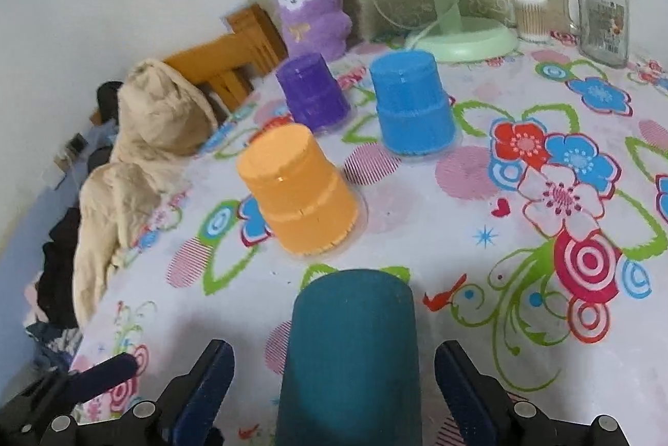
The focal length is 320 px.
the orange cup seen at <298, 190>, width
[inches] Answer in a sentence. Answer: The orange cup seen at <298, 190> has a width of 2.3 inches.
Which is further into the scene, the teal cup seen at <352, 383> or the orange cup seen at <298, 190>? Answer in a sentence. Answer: Checking the teal cup seen at <352, 383> against the orange cup seen at <298, 190>, the farther from the camera turns out to be the orange cup.
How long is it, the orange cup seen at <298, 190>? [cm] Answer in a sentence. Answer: The estimated length of the orange cup seen at <298, 190> is 9.6 centimeters.
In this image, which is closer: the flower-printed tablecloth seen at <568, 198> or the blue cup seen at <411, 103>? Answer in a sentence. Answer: In this photo, of the flower-printed tablecloth seen at <568, 198> and the blue cup seen at <411, 103>, the one closer to the camera is the flower-printed tablecloth.
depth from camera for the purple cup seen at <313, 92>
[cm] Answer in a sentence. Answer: The range from the camera to the purple cup seen at <313, 92> is 28.8 centimeters.
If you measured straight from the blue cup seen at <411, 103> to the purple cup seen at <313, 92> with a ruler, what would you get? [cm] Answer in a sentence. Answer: From the blue cup seen at <411, 103> to the purple cup seen at <313, 92> it is 12.2 centimeters.
